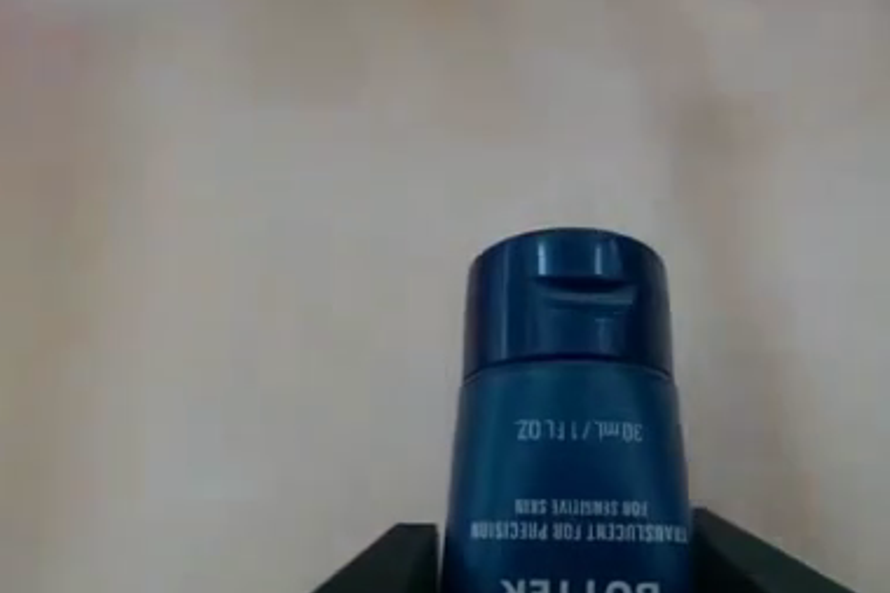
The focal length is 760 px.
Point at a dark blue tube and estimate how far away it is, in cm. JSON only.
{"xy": [558, 559], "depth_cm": 8.5}
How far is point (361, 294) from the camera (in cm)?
15.4
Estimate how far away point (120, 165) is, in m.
0.181
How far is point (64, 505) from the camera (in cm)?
15.6
